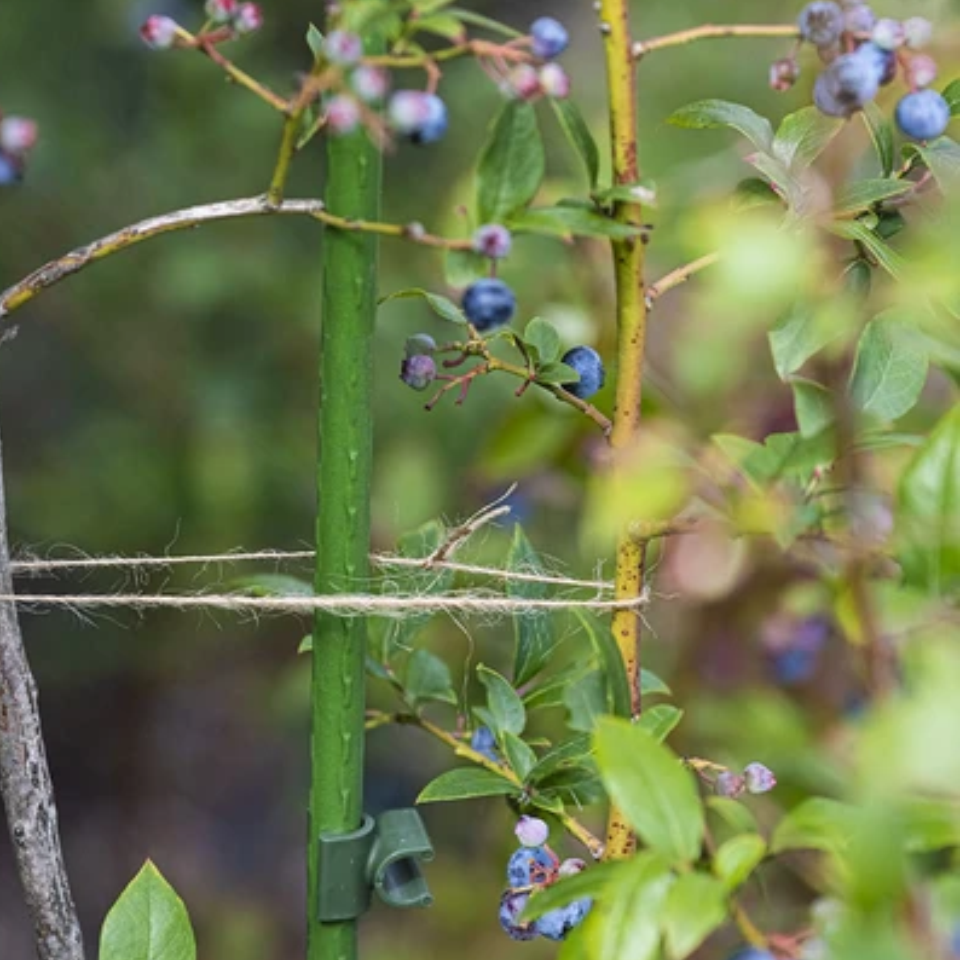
the twine tied around stake at pixel (310, 598) z distance from camera (cm)	52
the plant stem at pixel (712, 35) z distance from camera (cm)	50
the green plastic clip on stake at pixel (373, 866) z distance from camera (cm)	56
the thin twig at pixel (131, 240) z distance from camera (cm)	50
the point at (874, 383) z distance from camera (cm)	51
the point at (395, 866) z distance from camera (cm)	57
Euclidean the green plastic clip on stake at pixel (373, 866)–the plant stem at pixel (712, 35) (cm)	21
